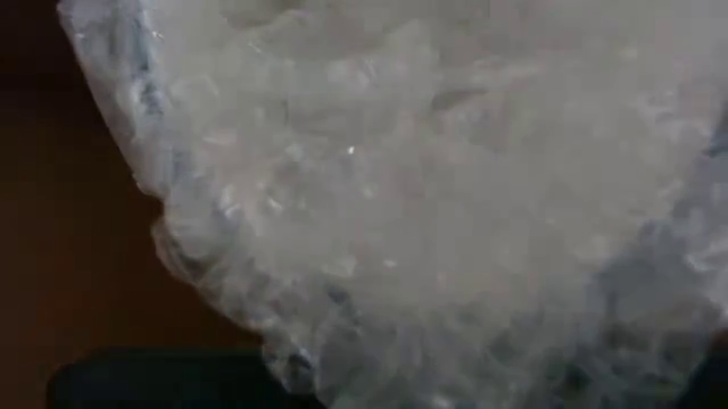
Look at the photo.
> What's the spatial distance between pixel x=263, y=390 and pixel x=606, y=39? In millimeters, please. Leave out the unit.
189
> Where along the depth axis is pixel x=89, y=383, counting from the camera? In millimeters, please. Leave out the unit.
35
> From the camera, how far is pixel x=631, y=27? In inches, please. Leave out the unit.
6.1
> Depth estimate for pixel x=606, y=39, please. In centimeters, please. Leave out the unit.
15.6
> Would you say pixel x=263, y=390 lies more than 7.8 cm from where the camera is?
no
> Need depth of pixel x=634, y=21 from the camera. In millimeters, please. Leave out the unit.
155
